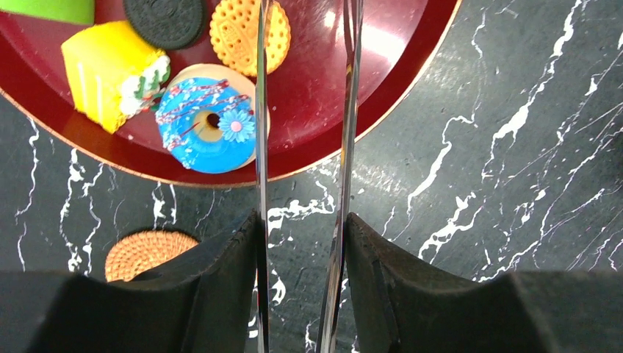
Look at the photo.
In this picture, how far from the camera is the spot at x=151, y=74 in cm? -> 18.2
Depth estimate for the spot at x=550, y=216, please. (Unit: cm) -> 25.6
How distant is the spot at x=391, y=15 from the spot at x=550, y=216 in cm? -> 20.6
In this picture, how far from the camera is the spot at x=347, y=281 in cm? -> 28.3
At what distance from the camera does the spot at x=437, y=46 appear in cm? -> 17.9
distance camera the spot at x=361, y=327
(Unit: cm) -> 10.5
